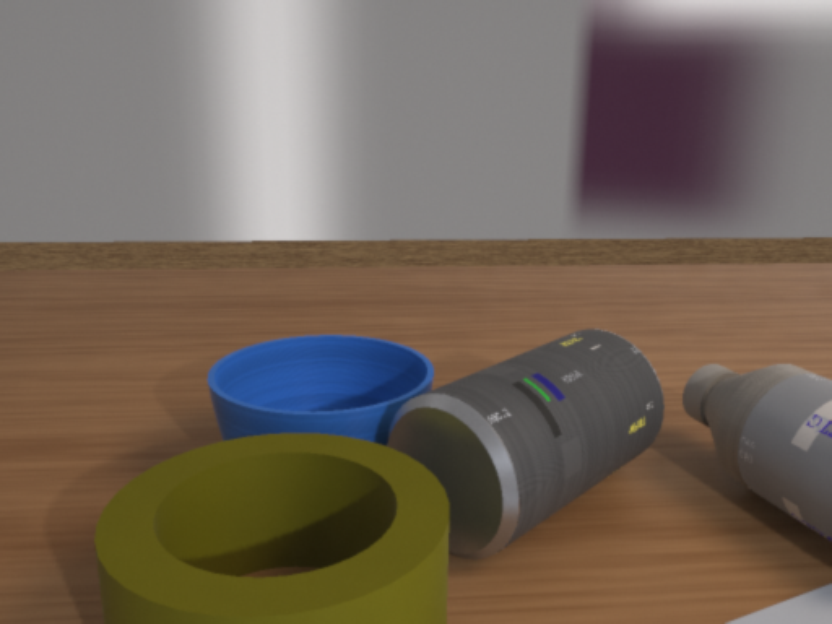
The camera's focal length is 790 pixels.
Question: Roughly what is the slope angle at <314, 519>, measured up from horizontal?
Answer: Around 90°.

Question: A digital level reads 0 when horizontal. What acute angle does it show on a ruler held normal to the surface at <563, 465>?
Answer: Around 9°.

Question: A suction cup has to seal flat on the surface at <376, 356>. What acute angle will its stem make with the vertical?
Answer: Around 82°.

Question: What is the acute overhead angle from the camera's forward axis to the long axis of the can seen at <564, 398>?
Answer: Around 42°.

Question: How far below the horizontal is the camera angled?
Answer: Around 16°.

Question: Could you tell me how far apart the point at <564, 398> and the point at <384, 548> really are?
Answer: Around 11.4 cm.

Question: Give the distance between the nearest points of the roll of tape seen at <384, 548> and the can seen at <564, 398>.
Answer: Around 1.5 cm.

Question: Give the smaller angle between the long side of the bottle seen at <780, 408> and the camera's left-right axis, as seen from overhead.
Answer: Around 69°.

